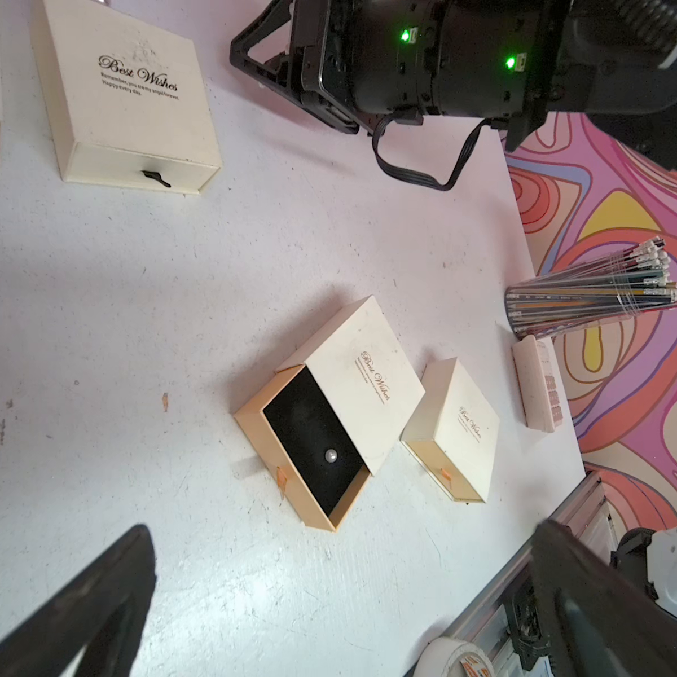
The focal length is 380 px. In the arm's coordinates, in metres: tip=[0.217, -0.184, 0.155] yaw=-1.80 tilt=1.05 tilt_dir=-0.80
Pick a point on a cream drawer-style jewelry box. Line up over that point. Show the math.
Cream drawer-style jewelry box: at (356, 374)
Spot straight below the gripper: (144, 514)
Gap right in the picture ≈ 0.119 m
Gap up in the picture ≈ 0.081 m
Picture right, in the arm's axes = (cos(yaw), sin(yaw)) = (cos(-1.80), sin(-1.80)) = (-0.227, -0.974)
Picture up, in the arm's axes = (-sin(yaw), cos(yaw)) = (0.974, -0.227)
Move = gap right * picture right + gap up * picture up = 0.119 * (-0.227, -0.974) + 0.081 * (0.974, -0.227) = (0.052, -0.134) m
New position = tip + move = (0.217, -0.184) + (0.052, -0.134) = (0.269, -0.318) m
Distance to move = sqrt(0.052^2 + (-0.134)^2) = 0.144 m
Lined up already (within 0.02 m)? 0.144 >= 0.02, so no
